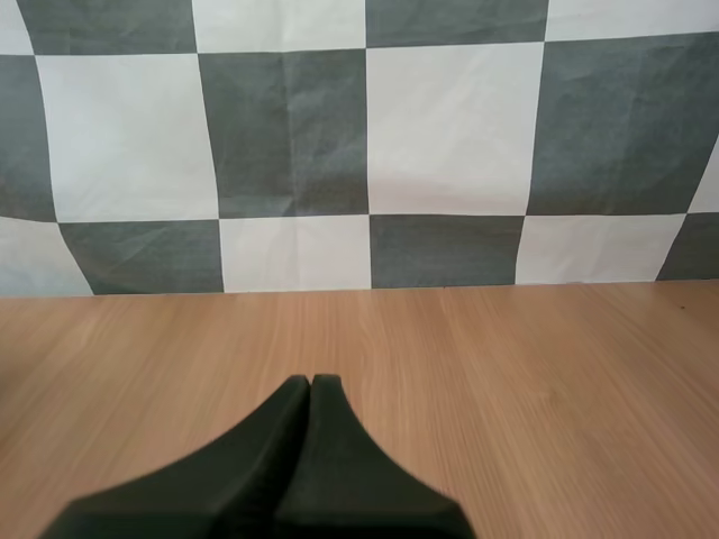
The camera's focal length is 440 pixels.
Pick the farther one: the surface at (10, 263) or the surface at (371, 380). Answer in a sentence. The more distant is the surface at (10, 263).
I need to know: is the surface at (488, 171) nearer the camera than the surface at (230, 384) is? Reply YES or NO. NO.
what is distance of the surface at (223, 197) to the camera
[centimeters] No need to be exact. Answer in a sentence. The surface at (223, 197) sits about 45 cm away.
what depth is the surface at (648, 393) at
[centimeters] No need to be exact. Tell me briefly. About 33 cm from the camera.
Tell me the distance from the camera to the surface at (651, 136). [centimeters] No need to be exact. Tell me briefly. Close to 40 cm.
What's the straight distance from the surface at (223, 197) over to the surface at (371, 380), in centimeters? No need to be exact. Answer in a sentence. I'd say 24 cm.
